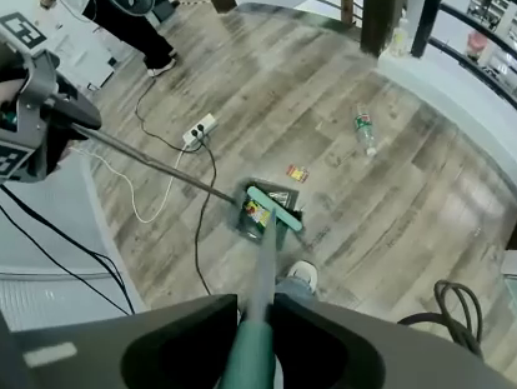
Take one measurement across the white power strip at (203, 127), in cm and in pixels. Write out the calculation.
Real size ~ 21.5 cm
Opposite edges: (185, 144), (214, 118)
Size in the image = sqrt((214 - 185)**2 + (144 - 118)**2) = 39 px
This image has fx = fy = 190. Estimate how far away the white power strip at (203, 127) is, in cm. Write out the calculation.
Distance from the camera = focal length * real size / size in the image = 190 * 21.5 / 39 = 104.7 cm
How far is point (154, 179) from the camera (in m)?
1.065
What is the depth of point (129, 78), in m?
1.553
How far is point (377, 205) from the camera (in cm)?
68.0
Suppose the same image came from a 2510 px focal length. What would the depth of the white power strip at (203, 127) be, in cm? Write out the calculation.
Distance from the camera = focal length * real size / size in the image = 2510 * 21.5 / 39 = 1383.7 cm
